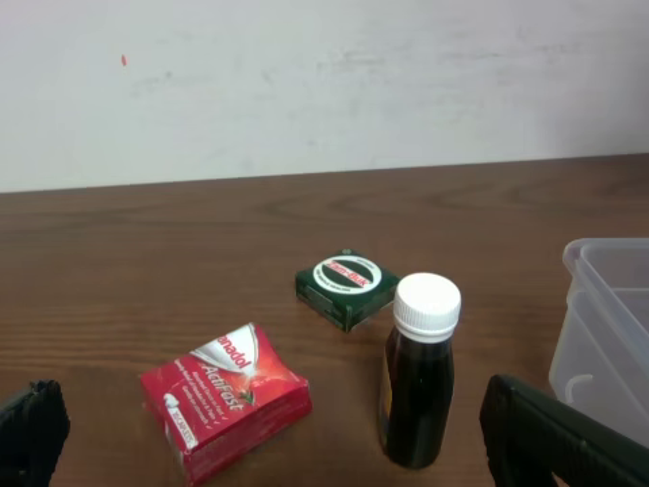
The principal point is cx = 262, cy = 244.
Could you work out the 3D offset from the gripper's fingertips to the small dark bottle? Three numbers please, in m, along the camera axes: x right, y down, z forward. Answer: (0.077, 0.036, 0.123)
